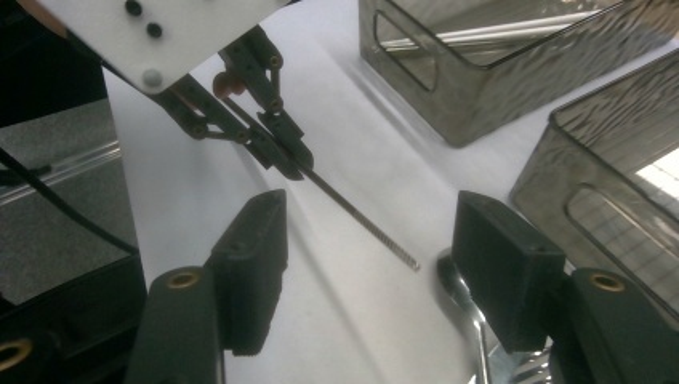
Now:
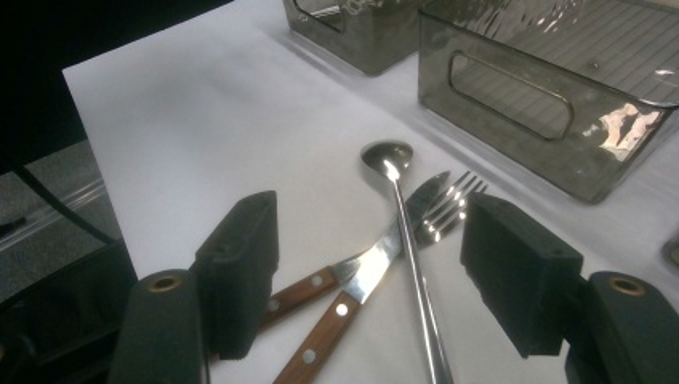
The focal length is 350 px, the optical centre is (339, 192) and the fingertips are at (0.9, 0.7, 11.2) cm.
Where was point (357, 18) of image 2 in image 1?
[457, 85]
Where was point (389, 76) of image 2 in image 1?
[475, 150]
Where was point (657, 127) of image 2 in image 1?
out of view
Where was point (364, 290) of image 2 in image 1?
out of view
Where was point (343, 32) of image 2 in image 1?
[432, 92]
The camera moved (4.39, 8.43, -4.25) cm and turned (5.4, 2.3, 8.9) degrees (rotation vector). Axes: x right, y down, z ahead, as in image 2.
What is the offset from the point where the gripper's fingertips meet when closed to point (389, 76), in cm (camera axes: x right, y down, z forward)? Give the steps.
Same point in image 1: (475, 150)
Lens distortion: small
Corrected for the turn = (475, 150) rotated by (-5.4, -2.3, -8.9) degrees = (453, 164)
Parallax in y = 164 - 76 = 88 px
Pixels from centre = 164 - 192 = -28 px
Depth = (focal length * move down - pixels from centre * move ahead) / parallax = (350 * 8.43 - (-28) * (-4.25)) / 88 = (2950.5 - 119) / 88 = 2831.5 / 88 = 32.2 cm
Right of the camera: about 4.7 cm
Down from the camera: about -10.8 cm
Offset = (right, down, depth) - fingertips = (4.7, -10.8, 32.2) - (0.9, 0.7, 11.2) = (3.8, -11.5, 21.0) cm
Between the fingers? no
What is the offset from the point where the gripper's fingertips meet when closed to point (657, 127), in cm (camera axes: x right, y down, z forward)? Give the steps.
Same point in image 1: out of view, so can't triangulate
Estimated depth: about 15.9 cm
Right of the camera: about 14.6 cm
Down from the camera: about -3.0 cm
Offset = (right, down, depth) - fingertips = (14.6, -3.0, 15.9) - (0.9, 0.7, 11.2) = (13.7, -3.7, 4.7) cm
Between the fingers? no
